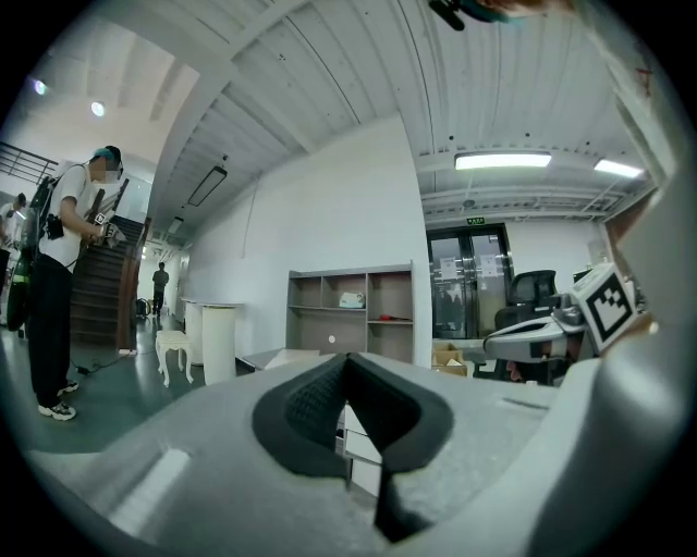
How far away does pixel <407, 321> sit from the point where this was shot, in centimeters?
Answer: 84.3 centimeters
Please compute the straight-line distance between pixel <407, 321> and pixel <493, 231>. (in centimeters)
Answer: 375.5 centimeters
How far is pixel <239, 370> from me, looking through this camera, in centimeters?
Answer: 150.0 centimeters
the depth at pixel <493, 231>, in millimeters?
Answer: 2926 millimeters
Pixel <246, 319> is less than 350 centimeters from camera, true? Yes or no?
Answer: Yes
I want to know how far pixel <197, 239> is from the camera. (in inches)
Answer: 122.8 inches
